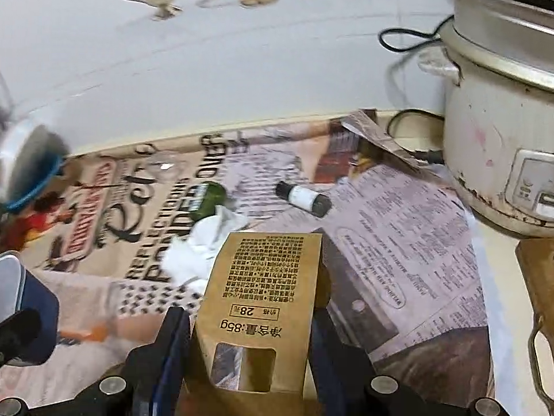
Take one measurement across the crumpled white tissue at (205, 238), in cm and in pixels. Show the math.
Physical size ≈ 11.2 cm
Opposite edges: (176, 284), (226, 207)
Apparent size = √((226 - 176)² + (284 - 207)²) = 92 px
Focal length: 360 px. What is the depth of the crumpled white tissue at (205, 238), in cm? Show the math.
Depth = focal length · physical size / apparent size = 360 · 11.2 / 92 = 43.8 cm
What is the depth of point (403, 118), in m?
0.481
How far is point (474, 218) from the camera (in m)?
0.362
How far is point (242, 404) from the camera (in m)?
0.108
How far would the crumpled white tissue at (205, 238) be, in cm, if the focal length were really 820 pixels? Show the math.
Depth = focal length · physical size / apparent size = 820 · 11.2 / 92 = 99.8 cm
